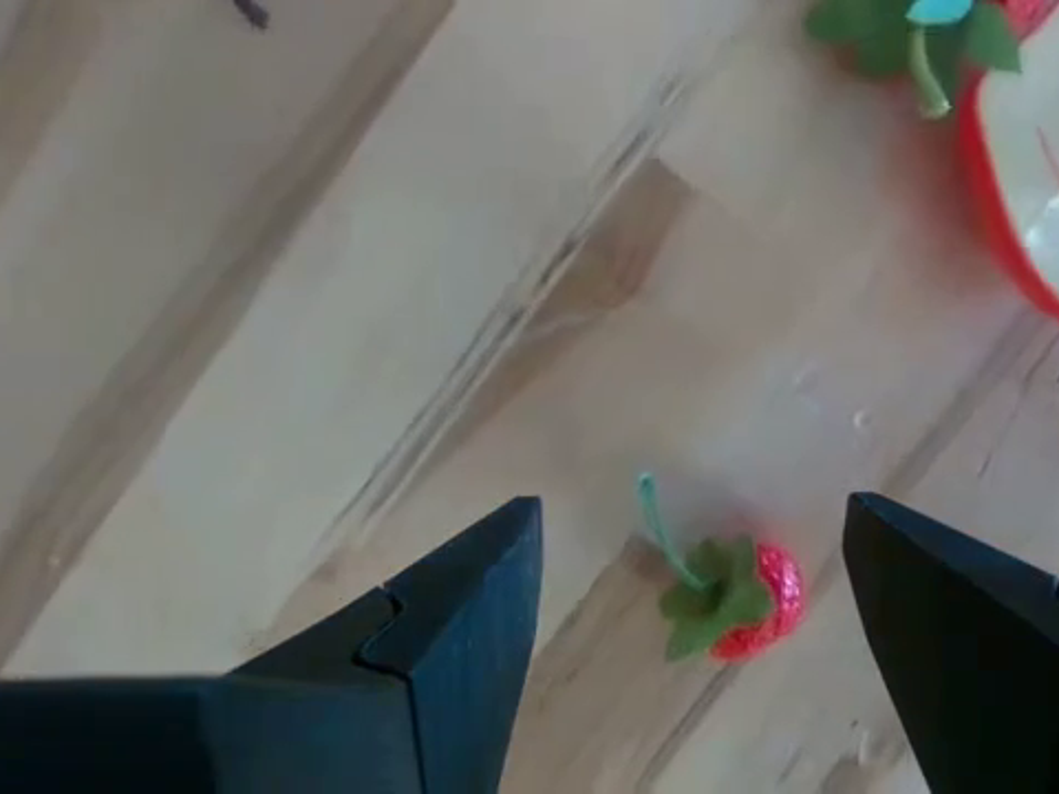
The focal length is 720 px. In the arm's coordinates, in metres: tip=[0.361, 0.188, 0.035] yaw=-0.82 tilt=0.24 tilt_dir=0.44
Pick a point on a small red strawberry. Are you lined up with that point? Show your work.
Small red strawberry: at (740, 601)
Spot straight below the gripper: (676, 462)
Error right in the image ≈ 0.011 m
Error up in the image ≈ -0.024 m
Image right, in the arm's axes = (cos(yaw), sin(yaw)) = (cos(-0.82), sin(-0.82)) = (0.682, -0.731)
Image up, in the arm's axes = (-sin(yaw), cos(yaw)) = (0.731, 0.682)
Move = error right × image right + error up × image up = 0.011 × (0.682, -0.731) + (-0.024) × (0.731, 0.682) = (-0.010, -0.024) m
Target = tip + move = (0.361, 0.188) + (-0.010, -0.024) = (0.351, 0.164) m
Length of the move = √((-0.010)² + (-0.024)²) = 0.026 m
Lined up (within 0.02 m)? 0.026 ≥ 0.02, so no
